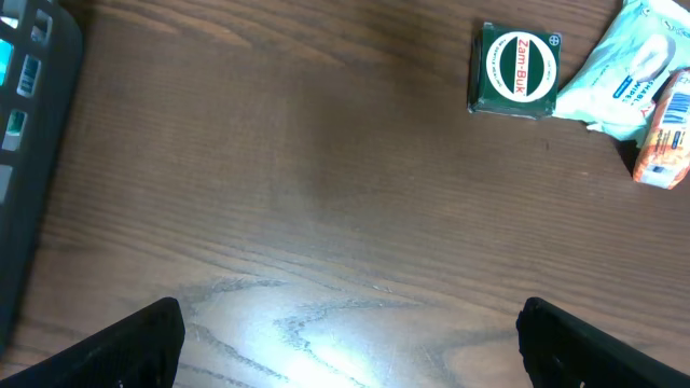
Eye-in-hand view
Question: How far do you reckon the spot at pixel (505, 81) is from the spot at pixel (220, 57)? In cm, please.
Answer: about 22.5 cm

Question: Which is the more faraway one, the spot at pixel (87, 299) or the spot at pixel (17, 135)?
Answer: the spot at pixel (87, 299)

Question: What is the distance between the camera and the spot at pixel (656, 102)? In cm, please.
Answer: about 26.0 cm

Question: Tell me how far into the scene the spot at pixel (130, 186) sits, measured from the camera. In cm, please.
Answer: about 27.6 cm

